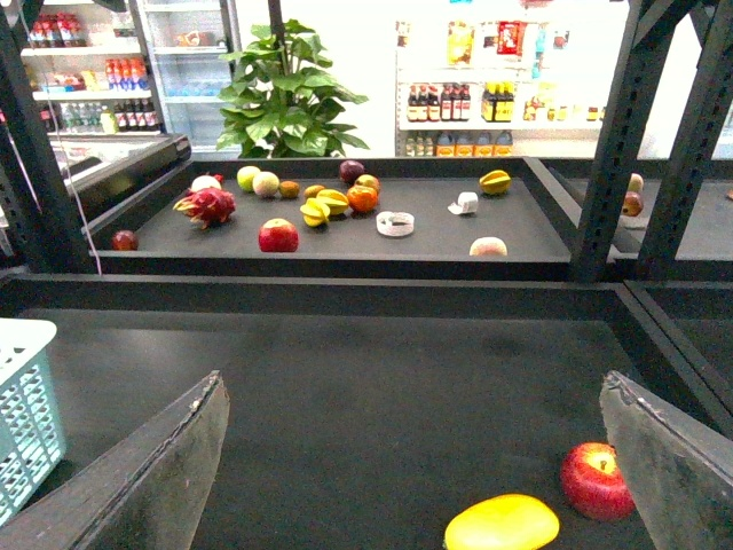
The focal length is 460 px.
checking depth order, the spot at column 76, row 198 or the red apple near column 596, row 479 nearer the camera? I'd say the red apple near column 596, row 479.
What's the distance to the spot at column 304, row 265 from the camera position? A rough figure will do. Approximately 36 inches.
need distance the spot at column 345, row 199 to the red apple near column 596, row 479
A rough figure will do. Looks like 37 inches.
Estimate how far from the lens the spot at column 675, row 394 is. A rough figure will do. It's about 24 inches away.
In terms of depth, which comes first from the camera: the spot at column 702, row 477 or the spot at column 345, row 199? Looks like the spot at column 702, row 477.
Depth of the spot at column 525, row 167 from the viewer? A rough figure will do. Around 57 inches.
Checking: how far is the spot at column 590, row 367 from my camera right now? A rough figure will do. Depth: 28 inches.
